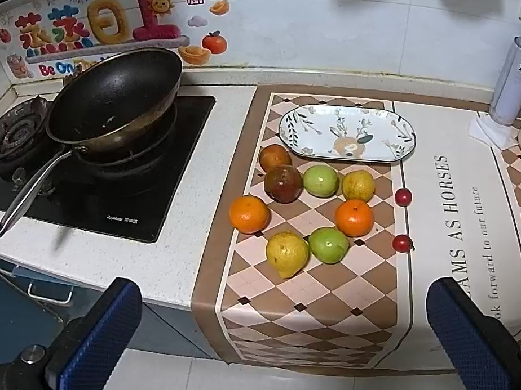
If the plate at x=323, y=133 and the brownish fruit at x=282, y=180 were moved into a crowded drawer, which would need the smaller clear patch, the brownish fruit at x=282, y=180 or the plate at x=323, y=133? the brownish fruit
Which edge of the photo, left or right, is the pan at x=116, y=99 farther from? right
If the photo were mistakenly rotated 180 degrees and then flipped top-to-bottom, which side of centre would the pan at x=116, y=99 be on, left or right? right
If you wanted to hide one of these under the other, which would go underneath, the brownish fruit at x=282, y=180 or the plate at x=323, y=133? the brownish fruit
